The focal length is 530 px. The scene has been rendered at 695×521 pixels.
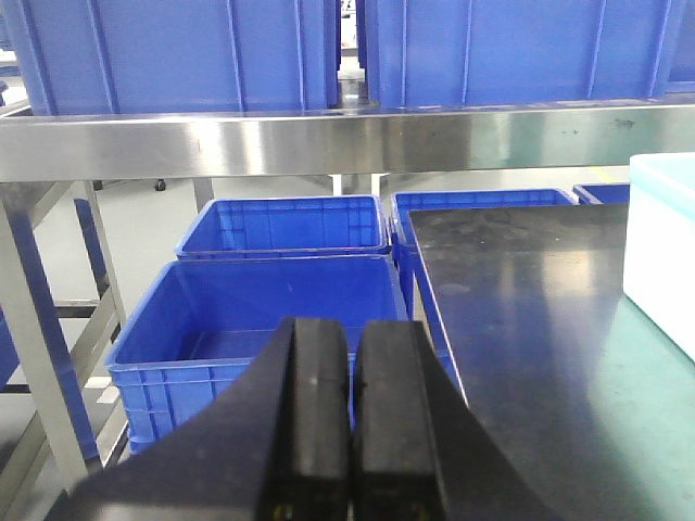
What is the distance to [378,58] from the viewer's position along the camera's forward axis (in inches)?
23.23

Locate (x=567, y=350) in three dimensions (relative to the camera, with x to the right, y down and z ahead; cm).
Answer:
(15.2, 7.3, 35.1)

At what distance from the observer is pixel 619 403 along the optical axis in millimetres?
306

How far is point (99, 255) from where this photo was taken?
50.52 inches

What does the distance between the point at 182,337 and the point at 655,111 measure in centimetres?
84.4

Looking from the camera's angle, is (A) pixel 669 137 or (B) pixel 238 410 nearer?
(B) pixel 238 410

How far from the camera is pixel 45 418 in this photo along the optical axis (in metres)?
0.743

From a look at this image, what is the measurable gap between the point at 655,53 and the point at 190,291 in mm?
851

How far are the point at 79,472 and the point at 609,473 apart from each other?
0.746 m

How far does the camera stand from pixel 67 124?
0.534m

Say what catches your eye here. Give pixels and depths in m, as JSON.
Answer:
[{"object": "steel shelf", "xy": [327, 142], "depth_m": 0.547}]

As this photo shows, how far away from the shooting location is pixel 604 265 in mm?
452

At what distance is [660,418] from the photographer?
0.970 ft

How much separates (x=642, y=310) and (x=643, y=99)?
0.319m

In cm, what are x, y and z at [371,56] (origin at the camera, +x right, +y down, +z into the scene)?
(4.6, -20.6, 61.8)

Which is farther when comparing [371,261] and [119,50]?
[371,261]

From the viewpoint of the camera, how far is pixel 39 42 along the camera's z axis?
1.845 feet

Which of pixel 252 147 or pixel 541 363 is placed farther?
pixel 252 147
